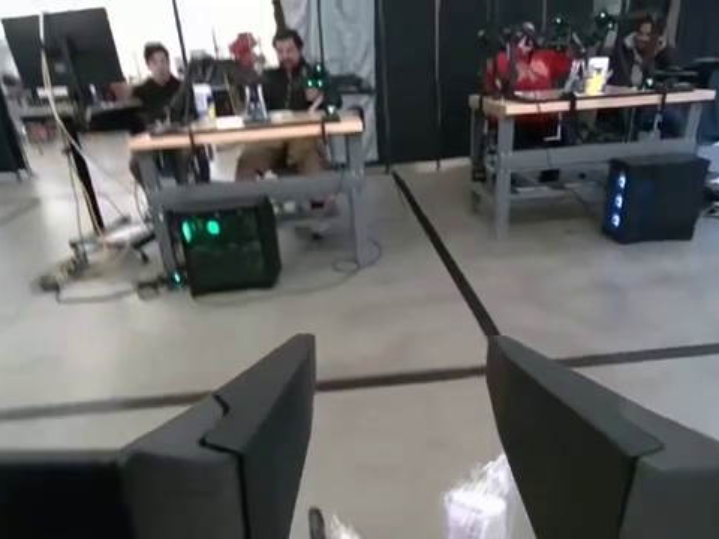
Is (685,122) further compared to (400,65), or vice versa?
(400,65)

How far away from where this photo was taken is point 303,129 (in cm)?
257.4

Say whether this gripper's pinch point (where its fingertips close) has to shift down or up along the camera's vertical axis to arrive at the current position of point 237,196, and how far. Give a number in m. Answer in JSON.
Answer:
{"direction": "up", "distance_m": 0.421}

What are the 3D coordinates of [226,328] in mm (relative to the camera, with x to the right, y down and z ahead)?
(-638, 285, 2341)

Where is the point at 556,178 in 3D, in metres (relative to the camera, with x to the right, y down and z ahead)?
(1.354, -0.623, 3.355)

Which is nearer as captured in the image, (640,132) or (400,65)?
(640,132)

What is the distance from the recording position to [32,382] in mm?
2014

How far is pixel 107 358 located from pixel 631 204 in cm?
292.4

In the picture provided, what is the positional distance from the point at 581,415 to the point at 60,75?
3355 mm

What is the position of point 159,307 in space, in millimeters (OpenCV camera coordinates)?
(-1064, 203, 2578)

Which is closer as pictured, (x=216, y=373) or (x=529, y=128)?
(x=216, y=373)

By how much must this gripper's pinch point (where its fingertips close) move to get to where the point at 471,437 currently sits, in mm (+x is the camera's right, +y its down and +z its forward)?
(354, 531, 1478)

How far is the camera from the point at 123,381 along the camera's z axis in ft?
6.539

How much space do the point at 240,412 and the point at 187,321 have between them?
2.512 m

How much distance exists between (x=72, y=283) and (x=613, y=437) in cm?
335.1

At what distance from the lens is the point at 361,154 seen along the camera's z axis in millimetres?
2862

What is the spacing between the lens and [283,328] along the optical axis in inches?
90.89

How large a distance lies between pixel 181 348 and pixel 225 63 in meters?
1.767

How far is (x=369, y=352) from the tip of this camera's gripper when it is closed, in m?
2.000

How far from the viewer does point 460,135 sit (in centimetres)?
483.9

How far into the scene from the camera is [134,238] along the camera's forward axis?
323.3cm

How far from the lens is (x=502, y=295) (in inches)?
97.59

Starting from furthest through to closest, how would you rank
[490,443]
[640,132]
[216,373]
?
1. [640,132]
2. [216,373]
3. [490,443]

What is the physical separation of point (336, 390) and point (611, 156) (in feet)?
7.471

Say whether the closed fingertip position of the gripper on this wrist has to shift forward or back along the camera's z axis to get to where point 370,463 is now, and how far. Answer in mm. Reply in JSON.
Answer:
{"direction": "forward", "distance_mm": 1410}

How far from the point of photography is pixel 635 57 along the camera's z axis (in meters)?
3.214

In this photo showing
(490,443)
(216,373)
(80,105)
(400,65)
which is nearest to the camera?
(490,443)
